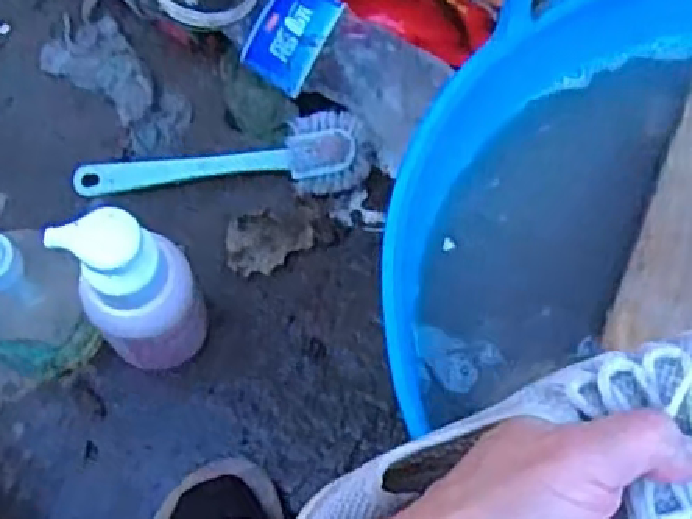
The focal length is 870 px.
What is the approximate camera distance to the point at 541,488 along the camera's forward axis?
261 mm

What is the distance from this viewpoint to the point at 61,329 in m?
0.538

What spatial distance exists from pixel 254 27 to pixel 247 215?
0.439 feet

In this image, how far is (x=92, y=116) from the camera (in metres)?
0.669

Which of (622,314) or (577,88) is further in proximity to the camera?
(577,88)

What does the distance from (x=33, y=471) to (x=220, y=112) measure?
0.293m

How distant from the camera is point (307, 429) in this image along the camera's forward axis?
1.888 feet

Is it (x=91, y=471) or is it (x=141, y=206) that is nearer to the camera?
(x=91, y=471)

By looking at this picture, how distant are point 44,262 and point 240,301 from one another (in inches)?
5.38

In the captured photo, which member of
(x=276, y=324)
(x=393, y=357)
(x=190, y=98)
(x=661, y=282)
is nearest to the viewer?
(x=393, y=357)

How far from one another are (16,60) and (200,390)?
0.317 m

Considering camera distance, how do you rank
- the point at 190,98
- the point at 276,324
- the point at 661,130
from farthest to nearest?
the point at 190,98 > the point at 276,324 > the point at 661,130

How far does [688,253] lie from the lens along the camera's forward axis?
0.456 m

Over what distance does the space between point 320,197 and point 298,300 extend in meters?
0.077

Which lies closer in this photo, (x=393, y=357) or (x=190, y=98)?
(x=393, y=357)

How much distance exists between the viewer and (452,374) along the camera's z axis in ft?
1.516

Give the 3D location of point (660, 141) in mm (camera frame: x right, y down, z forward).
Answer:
(183, -69, 520)

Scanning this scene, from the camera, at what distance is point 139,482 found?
1.850 feet

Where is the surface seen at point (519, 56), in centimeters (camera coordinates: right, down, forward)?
(9.4, -11.0, 48.3)

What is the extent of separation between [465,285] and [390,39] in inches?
8.99

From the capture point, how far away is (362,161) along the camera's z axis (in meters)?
0.622

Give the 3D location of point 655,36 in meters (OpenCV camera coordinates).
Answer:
(0.185, -0.134, 0.538)

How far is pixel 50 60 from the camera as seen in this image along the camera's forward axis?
69.1 centimetres
